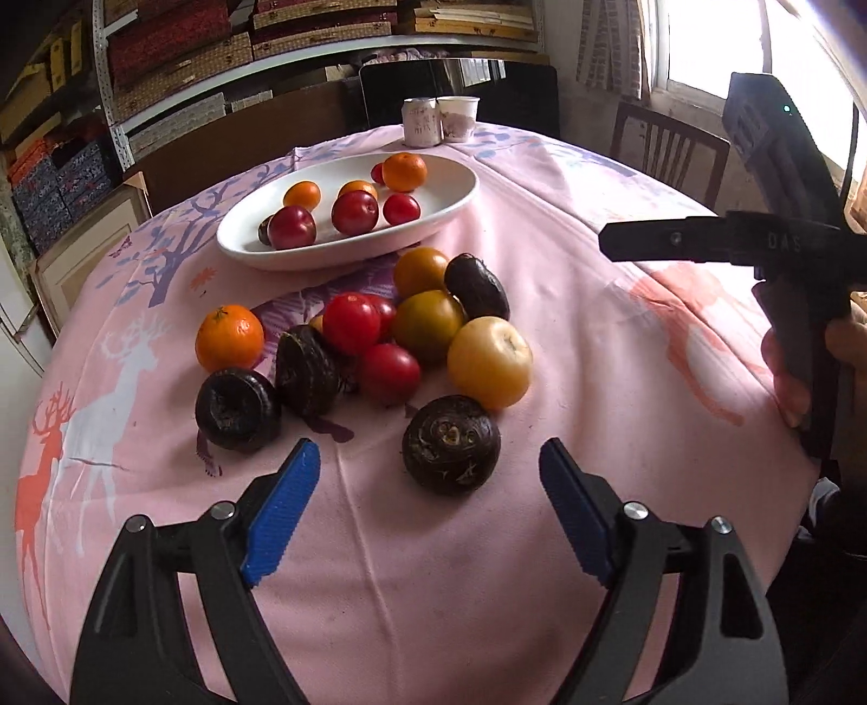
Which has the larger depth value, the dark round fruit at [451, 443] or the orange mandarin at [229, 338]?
the orange mandarin
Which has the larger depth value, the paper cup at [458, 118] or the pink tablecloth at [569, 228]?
the paper cup
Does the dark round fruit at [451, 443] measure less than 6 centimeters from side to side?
yep
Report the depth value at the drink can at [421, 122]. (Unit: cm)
45.5 centimeters
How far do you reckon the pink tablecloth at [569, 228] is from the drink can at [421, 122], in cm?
35.8 centimeters
